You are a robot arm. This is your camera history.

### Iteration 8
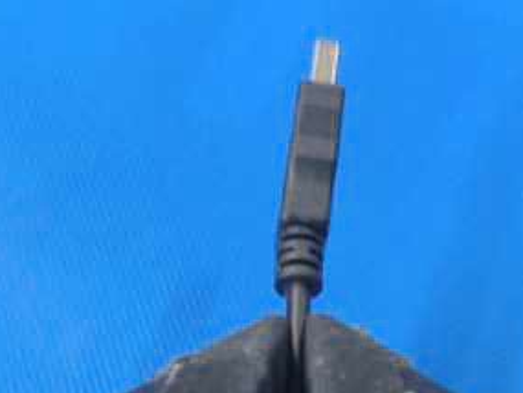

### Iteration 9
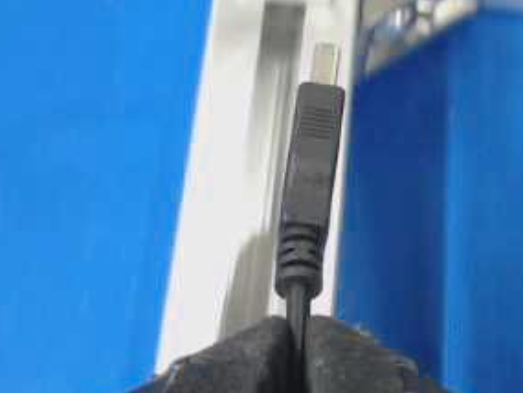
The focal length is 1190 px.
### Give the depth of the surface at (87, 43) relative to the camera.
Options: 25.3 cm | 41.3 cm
25.3 cm

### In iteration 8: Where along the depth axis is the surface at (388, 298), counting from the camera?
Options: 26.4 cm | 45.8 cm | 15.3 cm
26.4 cm

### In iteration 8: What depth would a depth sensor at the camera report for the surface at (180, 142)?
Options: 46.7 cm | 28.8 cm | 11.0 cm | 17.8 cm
28.8 cm

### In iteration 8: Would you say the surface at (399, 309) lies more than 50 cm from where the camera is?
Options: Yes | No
No

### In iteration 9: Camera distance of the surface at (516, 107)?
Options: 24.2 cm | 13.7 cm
24.2 cm

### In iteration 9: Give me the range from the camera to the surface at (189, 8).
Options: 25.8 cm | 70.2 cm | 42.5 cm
25.8 cm

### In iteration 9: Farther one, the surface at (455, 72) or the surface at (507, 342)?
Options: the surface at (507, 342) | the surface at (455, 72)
the surface at (455, 72)

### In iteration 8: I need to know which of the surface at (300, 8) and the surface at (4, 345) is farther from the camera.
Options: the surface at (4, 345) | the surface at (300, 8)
the surface at (300, 8)

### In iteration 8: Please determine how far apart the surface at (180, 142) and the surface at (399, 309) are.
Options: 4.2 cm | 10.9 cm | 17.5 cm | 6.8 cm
6.8 cm

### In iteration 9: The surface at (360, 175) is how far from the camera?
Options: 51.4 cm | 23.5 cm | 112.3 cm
23.5 cm

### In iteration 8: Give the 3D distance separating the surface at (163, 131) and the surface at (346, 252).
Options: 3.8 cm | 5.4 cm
5.4 cm

